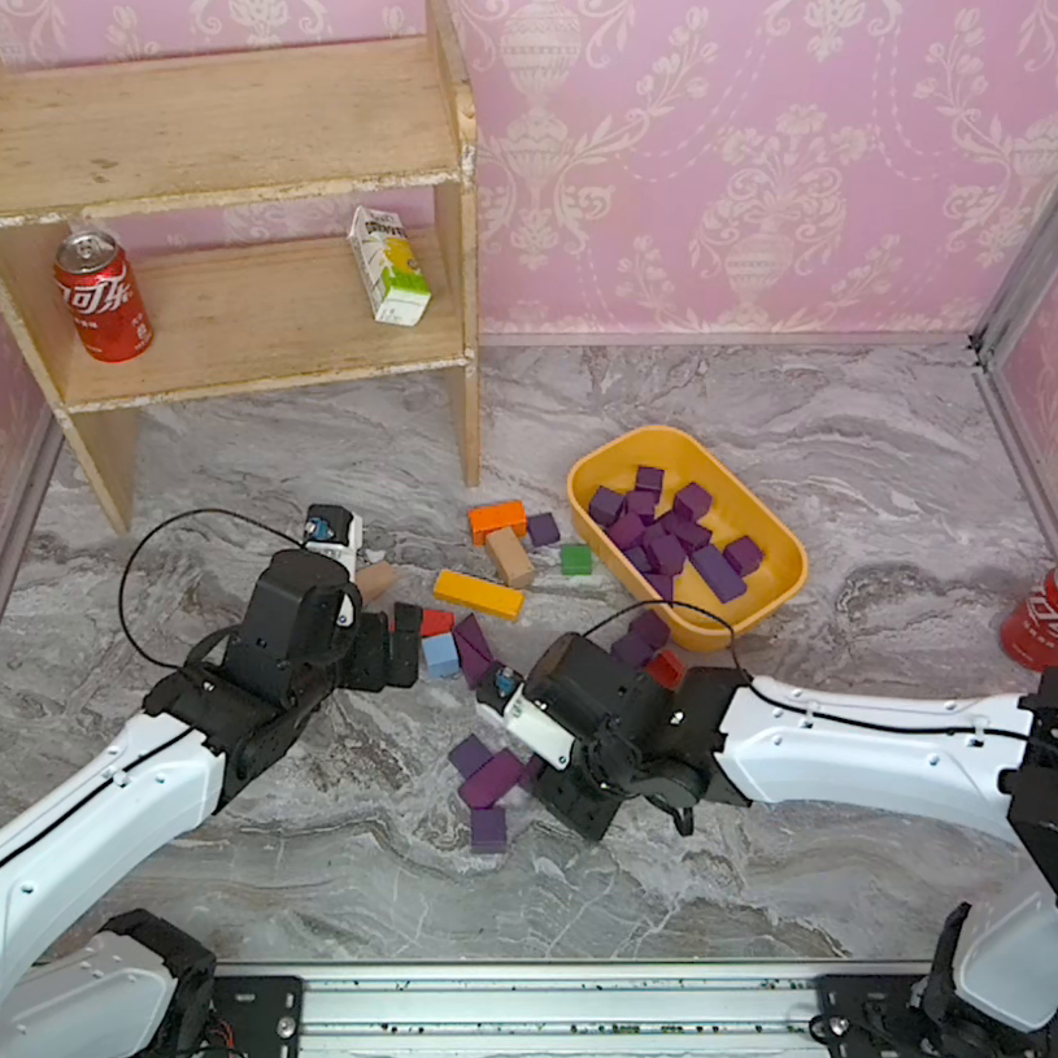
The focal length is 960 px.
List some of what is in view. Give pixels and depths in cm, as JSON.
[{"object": "wooden two-tier shelf", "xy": [239, 317], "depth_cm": 96.0}, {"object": "green white juice carton", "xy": [393, 281], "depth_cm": 91.2}, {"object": "tan wood brick upright", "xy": [506, 549], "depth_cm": 101.1}, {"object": "red cola can on shelf", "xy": [109, 310], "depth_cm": 85.8}]
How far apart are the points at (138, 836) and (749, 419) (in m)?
0.839
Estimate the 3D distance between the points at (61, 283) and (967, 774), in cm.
76.5
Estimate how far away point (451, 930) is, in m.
0.804
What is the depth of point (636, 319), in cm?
123.8
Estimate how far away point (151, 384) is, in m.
0.903
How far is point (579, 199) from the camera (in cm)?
109.5
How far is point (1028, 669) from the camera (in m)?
0.941
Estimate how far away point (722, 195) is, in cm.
109.3
